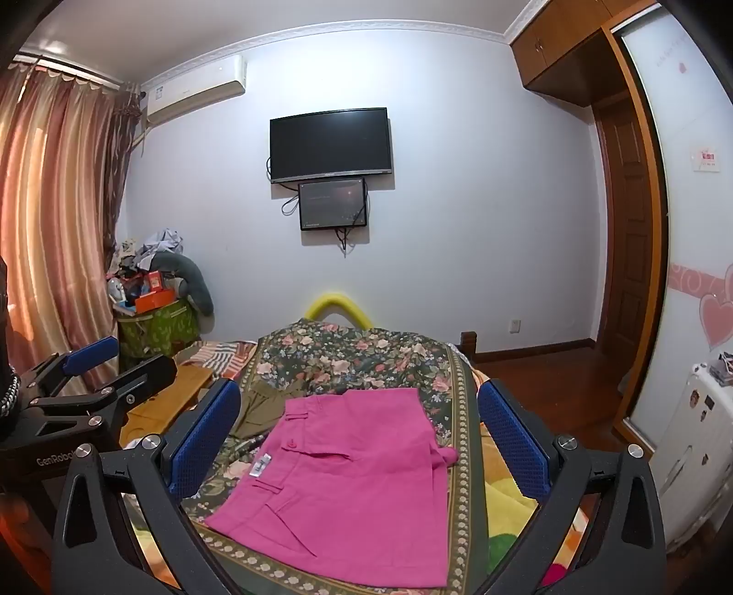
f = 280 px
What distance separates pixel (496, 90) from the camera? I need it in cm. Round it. 138 cm
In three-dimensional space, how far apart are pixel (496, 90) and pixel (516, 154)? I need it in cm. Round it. 50 cm
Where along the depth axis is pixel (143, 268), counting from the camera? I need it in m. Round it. 1.50 m
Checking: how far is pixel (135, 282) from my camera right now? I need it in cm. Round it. 151 cm
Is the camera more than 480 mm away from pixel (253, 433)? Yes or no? Yes
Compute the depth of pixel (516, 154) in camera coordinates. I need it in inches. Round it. 59 in
